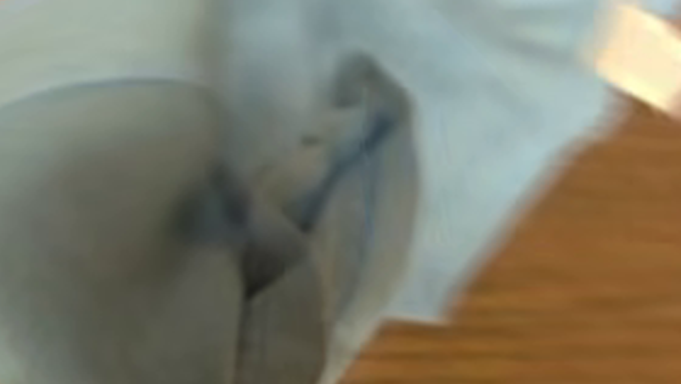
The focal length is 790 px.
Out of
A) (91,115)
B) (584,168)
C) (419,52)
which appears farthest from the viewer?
(584,168)

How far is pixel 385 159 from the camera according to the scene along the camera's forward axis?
0.290 metres

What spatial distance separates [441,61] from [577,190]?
7.4 centimetres

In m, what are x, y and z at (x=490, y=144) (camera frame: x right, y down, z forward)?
(0.052, -0.017, 0.300)

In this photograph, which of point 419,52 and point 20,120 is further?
point 419,52

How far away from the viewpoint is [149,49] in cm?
27.0

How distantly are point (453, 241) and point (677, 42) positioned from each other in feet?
0.350

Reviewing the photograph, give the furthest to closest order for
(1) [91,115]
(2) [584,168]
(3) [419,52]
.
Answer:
1. (2) [584,168]
2. (3) [419,52]
3. (1) [91,115]

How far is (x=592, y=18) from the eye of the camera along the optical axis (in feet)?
0.989

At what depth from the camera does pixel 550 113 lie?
0.993 feet

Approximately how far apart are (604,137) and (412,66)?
7.9 centimetres

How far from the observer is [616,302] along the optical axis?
12.86 inches

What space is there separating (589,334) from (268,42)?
0.170 m

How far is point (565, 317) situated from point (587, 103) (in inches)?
3.28

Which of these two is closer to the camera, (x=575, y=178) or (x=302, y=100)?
(x=302, y=100)

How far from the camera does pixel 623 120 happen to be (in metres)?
0.314

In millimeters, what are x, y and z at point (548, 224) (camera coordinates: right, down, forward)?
(77, 13, 318)

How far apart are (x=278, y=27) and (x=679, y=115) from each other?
152 millimetres

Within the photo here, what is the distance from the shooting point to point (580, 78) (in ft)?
0.995

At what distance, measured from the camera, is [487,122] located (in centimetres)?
29.8

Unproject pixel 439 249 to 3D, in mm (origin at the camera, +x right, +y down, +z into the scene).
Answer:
(35, 21, 303)

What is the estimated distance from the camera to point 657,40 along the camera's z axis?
30.8cm

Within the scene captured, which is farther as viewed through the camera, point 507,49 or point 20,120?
point 507,49
